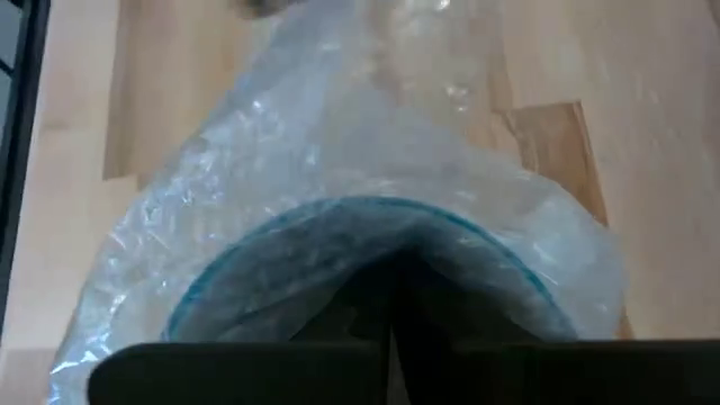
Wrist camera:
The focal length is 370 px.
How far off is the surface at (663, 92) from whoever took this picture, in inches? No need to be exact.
Around 6 in
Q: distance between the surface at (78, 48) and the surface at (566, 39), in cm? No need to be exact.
Around 27 cm
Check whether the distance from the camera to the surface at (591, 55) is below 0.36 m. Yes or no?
Yes
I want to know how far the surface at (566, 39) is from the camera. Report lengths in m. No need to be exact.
Around 0.18 m
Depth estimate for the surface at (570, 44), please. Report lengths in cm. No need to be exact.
Around 17 cm
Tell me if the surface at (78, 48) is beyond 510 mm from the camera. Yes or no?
No
